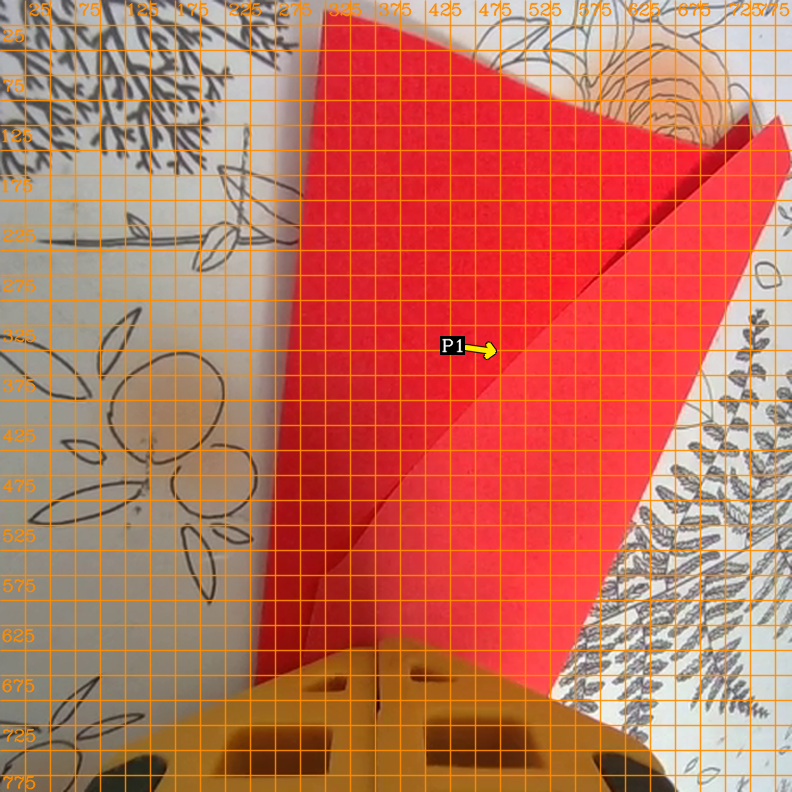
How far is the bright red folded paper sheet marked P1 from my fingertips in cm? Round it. 5 centimeters.
